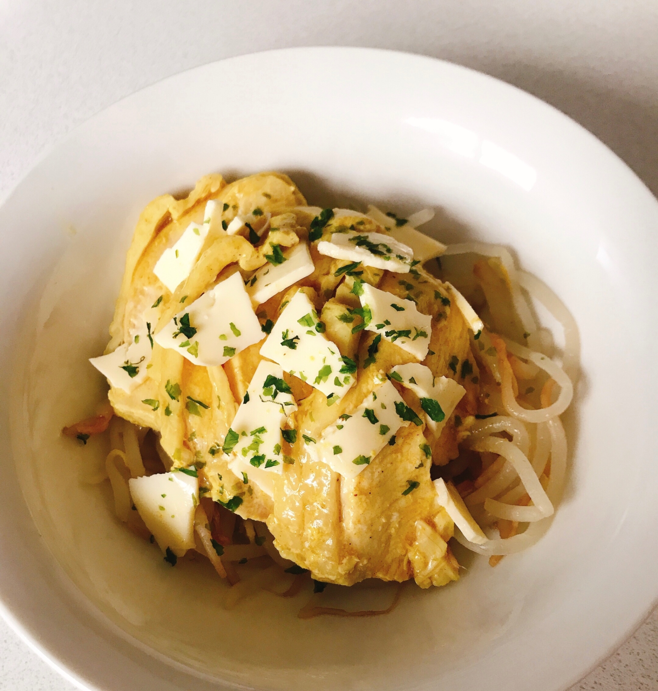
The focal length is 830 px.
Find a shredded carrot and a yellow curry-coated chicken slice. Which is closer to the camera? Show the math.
Shredded carrot: pixel (504, 360), depth ~ 23.4 cm
Yellow curry-coated chicken slice: pixel (305, 485), depth ~ 21.2 cm
Depths: 21.2 < 23.4
Closer to the camera: yellow curry-coated chicken slice
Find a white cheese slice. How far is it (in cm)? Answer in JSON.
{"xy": [260, 426], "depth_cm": 21.1}
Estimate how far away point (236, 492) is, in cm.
21.9
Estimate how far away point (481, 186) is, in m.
0.231
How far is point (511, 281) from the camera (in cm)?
23.9
